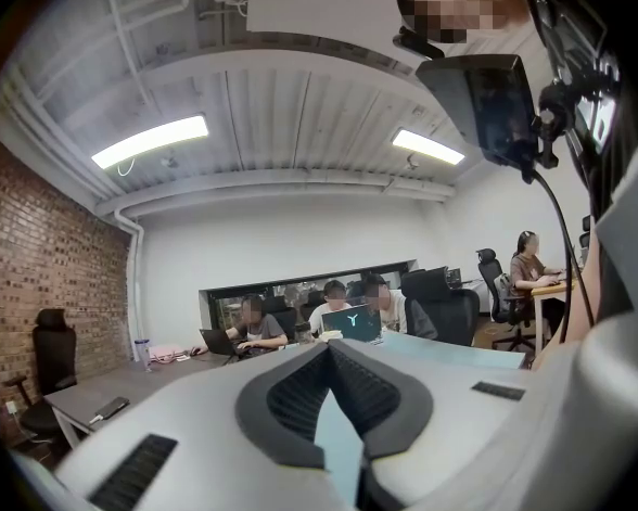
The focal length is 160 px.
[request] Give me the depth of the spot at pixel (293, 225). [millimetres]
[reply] Depth: 2269mm.
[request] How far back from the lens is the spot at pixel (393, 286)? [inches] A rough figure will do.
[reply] I'd estimate 100in.
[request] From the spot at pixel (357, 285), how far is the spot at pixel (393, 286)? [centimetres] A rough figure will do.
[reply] Around 66cm.
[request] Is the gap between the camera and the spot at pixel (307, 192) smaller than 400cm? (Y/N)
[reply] Y
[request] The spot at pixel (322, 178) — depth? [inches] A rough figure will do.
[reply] It's roughly 70in from the lens.
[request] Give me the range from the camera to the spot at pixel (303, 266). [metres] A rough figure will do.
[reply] It's about 2.19m away.
